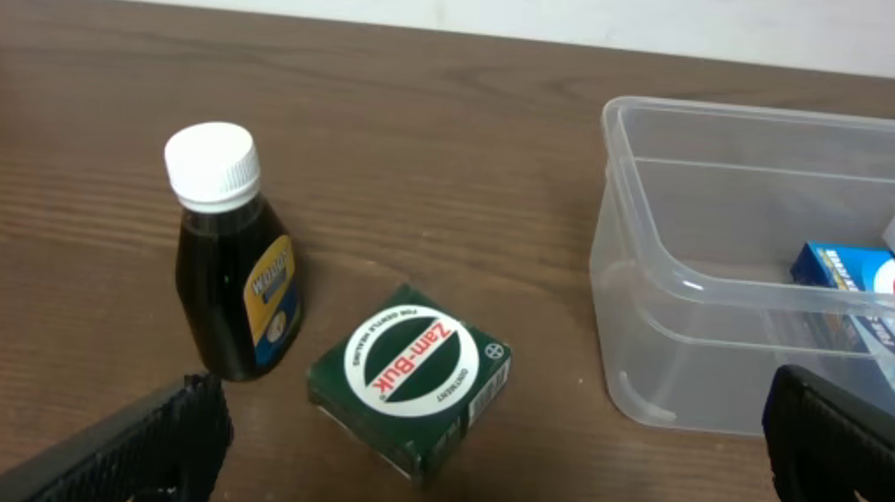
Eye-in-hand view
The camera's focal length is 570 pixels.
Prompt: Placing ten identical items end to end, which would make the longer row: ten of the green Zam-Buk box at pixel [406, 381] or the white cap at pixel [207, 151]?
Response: the green Zam-Buk box

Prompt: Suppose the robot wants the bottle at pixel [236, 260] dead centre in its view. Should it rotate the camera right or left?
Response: left

